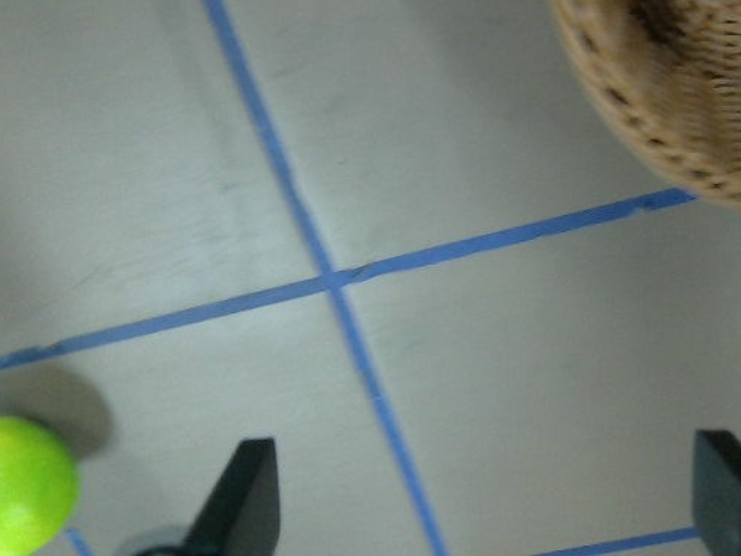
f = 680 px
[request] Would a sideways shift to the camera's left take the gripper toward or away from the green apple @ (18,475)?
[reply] Toward.
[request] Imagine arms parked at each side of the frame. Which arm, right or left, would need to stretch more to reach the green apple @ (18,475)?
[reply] Right.
